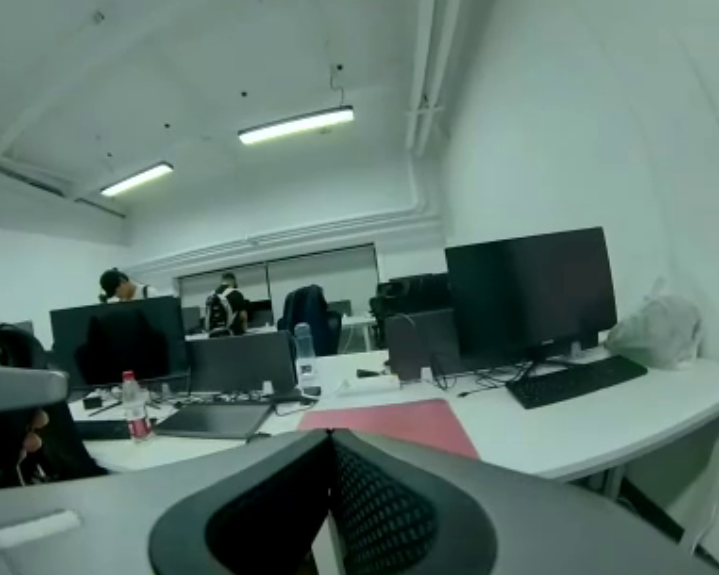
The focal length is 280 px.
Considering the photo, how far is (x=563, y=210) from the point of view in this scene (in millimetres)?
1373

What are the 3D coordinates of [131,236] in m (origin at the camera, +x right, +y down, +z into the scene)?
(-4.170, -0.969, 4.229)

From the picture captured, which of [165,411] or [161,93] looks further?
[161,93]

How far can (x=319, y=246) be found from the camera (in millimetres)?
4213

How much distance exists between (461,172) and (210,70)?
2.816 metres

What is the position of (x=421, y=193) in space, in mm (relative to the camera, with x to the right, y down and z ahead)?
(806, -1203, 3532)

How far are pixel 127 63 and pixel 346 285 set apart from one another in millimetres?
3866

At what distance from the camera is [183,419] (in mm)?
778

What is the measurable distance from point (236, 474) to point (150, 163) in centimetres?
475.5

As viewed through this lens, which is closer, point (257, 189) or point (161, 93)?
point (161, 93)

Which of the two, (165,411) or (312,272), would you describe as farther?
(312,272)

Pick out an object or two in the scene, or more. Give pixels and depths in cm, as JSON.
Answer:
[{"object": "mat", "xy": [393, 423], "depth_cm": 72.4}]

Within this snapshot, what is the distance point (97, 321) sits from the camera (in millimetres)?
888

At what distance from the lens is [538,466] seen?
442mm

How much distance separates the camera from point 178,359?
3.342 ft

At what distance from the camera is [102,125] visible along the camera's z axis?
233.7 centimetres

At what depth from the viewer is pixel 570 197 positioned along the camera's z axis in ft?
4.203

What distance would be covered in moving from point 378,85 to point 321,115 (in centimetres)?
93.8
